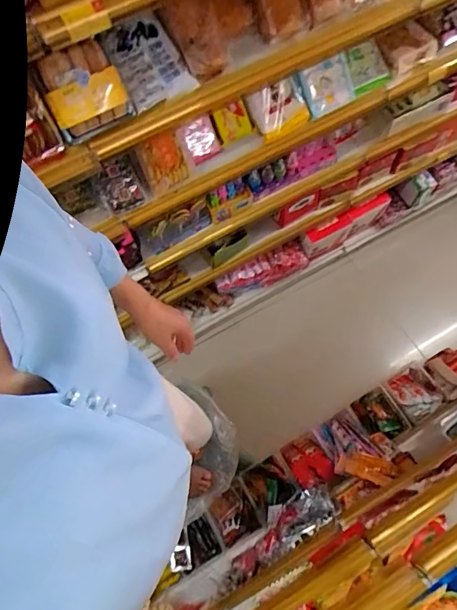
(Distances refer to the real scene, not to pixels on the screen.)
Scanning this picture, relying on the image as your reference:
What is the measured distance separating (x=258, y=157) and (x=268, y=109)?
0.12m

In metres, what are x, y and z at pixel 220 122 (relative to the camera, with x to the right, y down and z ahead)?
(-0.019, -0.456, 1.099)

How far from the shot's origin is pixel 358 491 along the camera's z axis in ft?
4.65

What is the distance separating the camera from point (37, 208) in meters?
0.28

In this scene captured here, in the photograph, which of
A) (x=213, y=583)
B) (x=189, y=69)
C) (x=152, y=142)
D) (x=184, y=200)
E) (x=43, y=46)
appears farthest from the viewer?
(x=213, y=583)

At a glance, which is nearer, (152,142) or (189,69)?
(189,69)

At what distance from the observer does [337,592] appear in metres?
0.81

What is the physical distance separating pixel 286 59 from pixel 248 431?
1.66 m

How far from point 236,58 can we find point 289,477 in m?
1.30

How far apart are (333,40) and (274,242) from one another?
0.78m

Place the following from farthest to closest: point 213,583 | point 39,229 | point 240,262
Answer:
point 240,262 > point 213,583 > point 39,229

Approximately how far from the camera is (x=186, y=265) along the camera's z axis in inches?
59.64

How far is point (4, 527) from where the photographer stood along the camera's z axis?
21.5cm

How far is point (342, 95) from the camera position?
1.15m

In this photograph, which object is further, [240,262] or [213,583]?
[240,262]

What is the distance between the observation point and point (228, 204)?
130.0 cm

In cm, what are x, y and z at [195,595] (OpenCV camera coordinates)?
(-10.1, 89.7, 136.0)

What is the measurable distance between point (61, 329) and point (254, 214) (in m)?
1.20

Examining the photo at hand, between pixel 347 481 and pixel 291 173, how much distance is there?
39.97 inches

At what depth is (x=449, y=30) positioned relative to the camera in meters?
1.16

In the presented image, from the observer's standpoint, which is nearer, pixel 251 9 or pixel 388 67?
pixel 251 9

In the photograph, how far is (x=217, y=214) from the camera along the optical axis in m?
1.31

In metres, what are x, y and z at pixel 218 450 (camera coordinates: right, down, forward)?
(-0.030, 0.425, 1.290)
